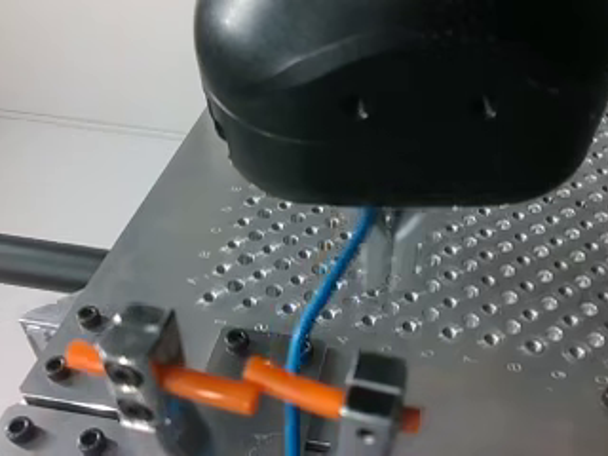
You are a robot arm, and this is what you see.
[INFO] sensor-to-spot at (x=196, y=194) distance: 361 mm
[INFO] lens-to-spot at (x=122, y=175) distance: 1539 mm
[INFO] the spot at (x=84, y=46) camera range: 1519 mm
[INFO] depth reading for the spot at (x=424, y=380): 259 mm
[INFO] distance from camera to the spot at (x=230, y=266): 314 mm
[INFO] the spot at (x=221, y=274) vs the spot at (x=215, y=154) nearer camera: the spot at (x=221, y=274)
